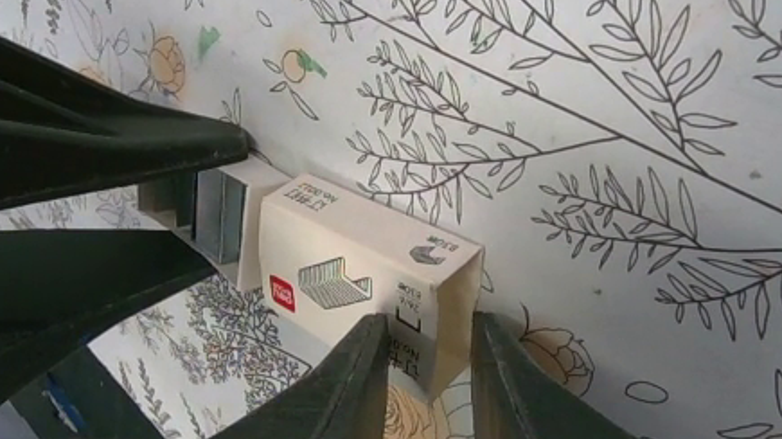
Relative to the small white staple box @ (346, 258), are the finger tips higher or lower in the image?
lower
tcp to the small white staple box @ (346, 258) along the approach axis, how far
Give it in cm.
roughly 1.3 centimeters
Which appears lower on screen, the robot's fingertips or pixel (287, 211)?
the robot's fingertips
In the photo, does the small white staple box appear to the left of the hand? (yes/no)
yes
